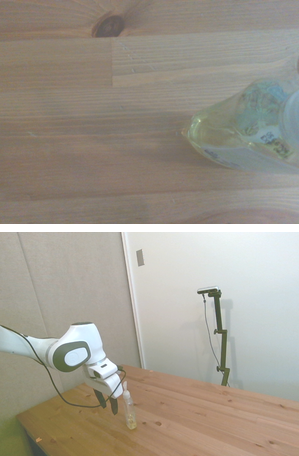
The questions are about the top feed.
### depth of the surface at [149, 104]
24.9 centimetres or so.

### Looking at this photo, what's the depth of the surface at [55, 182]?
It's about 23.9 centimetres away.

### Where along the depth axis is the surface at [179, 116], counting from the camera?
I'd say 24.7 centimetres.

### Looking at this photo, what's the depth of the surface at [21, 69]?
25.4 centimetres, roughly.

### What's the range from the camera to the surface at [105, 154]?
24.2 centimetres from the camera.

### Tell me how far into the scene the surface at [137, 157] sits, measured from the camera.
The surface at [137, 157] sits about 24.2 centimetres away.

